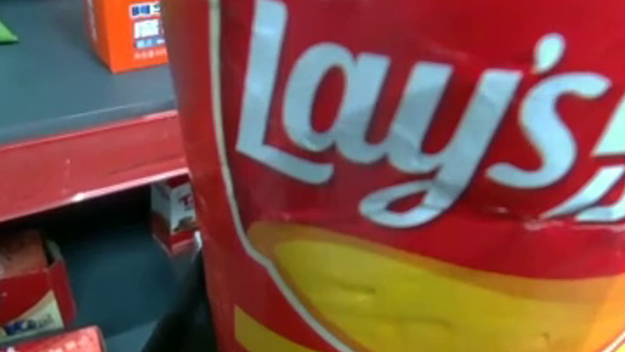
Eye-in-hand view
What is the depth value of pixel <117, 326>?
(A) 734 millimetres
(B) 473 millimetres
A

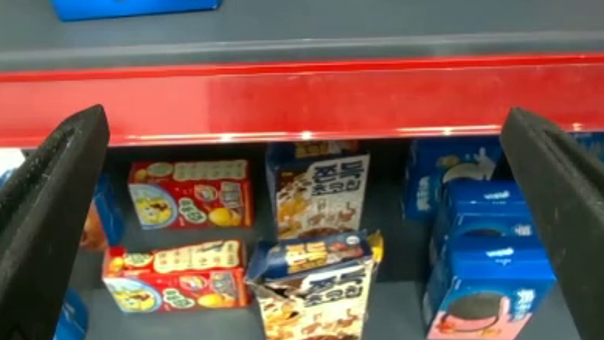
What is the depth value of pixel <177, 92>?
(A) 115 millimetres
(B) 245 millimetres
B

